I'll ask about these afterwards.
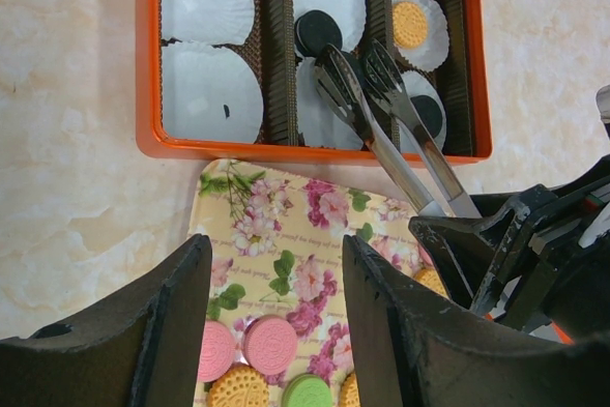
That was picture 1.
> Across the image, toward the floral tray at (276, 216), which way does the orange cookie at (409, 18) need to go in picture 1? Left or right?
left
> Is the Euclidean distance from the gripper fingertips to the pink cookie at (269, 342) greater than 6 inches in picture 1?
Yes.
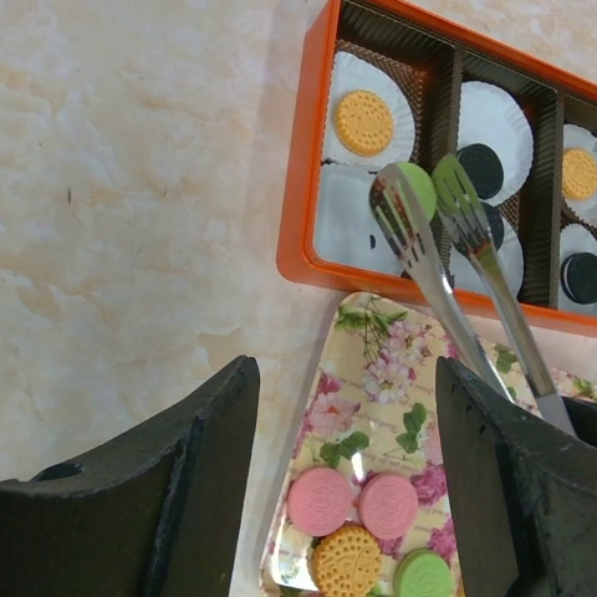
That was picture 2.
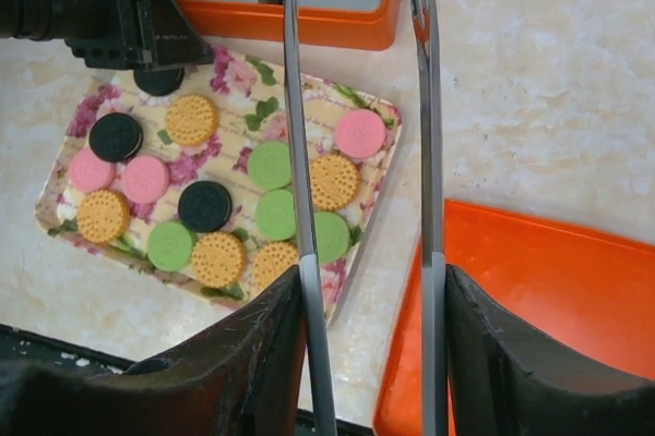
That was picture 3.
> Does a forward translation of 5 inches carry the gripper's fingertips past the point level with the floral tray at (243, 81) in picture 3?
No.
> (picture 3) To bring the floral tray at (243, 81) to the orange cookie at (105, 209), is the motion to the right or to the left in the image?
left
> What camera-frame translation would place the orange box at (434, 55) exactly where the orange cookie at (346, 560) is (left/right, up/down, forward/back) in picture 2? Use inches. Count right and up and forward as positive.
[-3, -14, -2]
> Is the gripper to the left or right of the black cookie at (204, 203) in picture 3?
right
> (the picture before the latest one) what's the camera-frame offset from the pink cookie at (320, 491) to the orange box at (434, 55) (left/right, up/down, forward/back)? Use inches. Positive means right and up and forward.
[3, 13, 2]
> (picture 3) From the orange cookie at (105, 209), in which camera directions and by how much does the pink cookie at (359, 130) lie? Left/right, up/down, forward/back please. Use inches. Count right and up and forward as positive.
[9, 3, 0]
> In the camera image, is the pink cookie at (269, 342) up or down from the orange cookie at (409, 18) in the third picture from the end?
down
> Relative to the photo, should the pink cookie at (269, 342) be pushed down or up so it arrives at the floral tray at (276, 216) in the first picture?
up
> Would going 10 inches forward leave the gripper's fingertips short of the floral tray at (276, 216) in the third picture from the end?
No.
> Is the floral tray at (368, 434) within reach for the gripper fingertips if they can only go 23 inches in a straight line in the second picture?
Yes.
